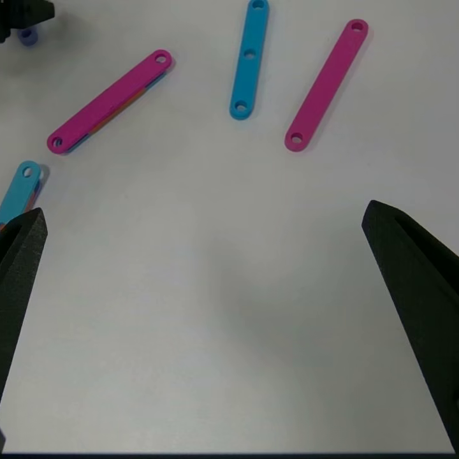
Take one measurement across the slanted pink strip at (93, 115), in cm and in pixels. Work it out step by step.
True size ≈ 12.9 cm
Endpoints: (51, 150), (170, 54)
Size in pixels = √((170 - 51)² + (150 - 54)²) = 153 px
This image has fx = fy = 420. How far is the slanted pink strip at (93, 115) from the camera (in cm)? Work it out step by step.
Distance = focal length · true size / size in pixels = 420 · 12.9 / 153 = 35.4 cm
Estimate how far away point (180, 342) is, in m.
0.289
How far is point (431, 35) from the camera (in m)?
0.328
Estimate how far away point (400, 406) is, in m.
0.256
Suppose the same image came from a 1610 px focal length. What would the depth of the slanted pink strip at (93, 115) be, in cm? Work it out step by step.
Distance = focal length · true size / size in pixels = 1610 · 12.9 / 153 = 135.7 cm
